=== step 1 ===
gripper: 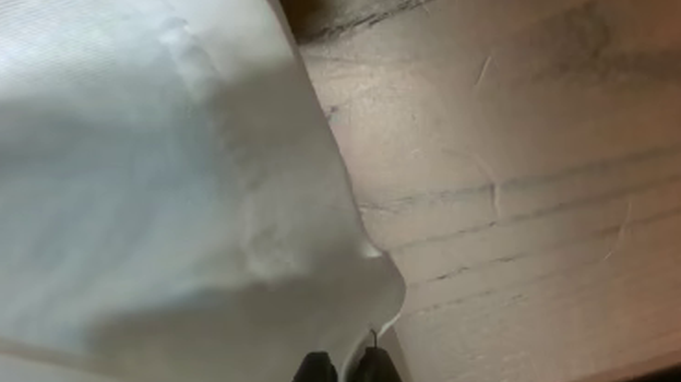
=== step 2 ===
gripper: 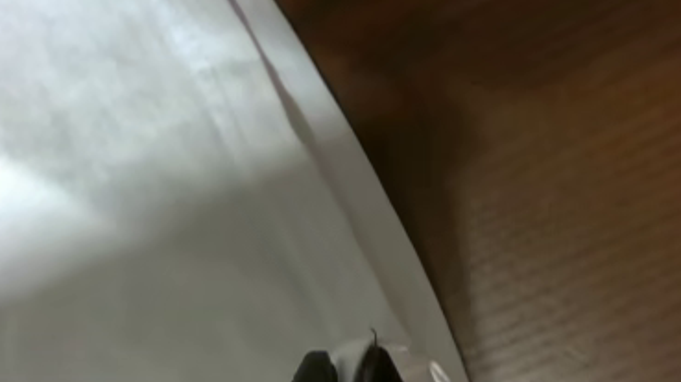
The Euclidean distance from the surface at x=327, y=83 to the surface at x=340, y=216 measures 36 mm.
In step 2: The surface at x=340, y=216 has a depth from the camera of 164 mm.
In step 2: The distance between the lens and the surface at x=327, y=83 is 157 mm.
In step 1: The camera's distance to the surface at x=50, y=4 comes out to 104 mm.
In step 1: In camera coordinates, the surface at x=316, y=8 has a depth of 110 mm.
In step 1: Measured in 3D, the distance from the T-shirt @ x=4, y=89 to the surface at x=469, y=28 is 91 mm.
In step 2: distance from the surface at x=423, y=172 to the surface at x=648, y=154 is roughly 57 mm
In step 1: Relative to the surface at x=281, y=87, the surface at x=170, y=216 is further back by 23 mm.
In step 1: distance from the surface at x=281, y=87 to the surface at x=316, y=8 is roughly 18 mm
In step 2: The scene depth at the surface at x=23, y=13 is 162 mm.
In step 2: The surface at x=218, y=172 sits 164 mm from the camera.
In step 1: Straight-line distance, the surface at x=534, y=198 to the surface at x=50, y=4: 120 mm.
